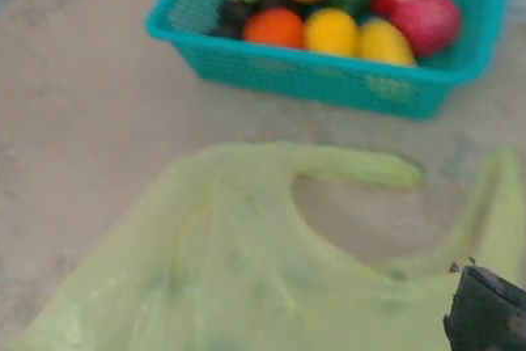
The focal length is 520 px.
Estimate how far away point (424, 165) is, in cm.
50.1
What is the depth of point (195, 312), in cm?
45.9
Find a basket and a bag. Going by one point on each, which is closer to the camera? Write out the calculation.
Basket: pixel (334, 75), depth ≈ 53.0 cm
Bag: pixel (268, 309), depth ≈ 44.8 cm
Comparison: 44.8 < 53.0
Closer to the camera: bag
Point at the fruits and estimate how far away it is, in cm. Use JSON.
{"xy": [334, 3], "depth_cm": 61.5}
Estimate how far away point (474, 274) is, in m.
0.09
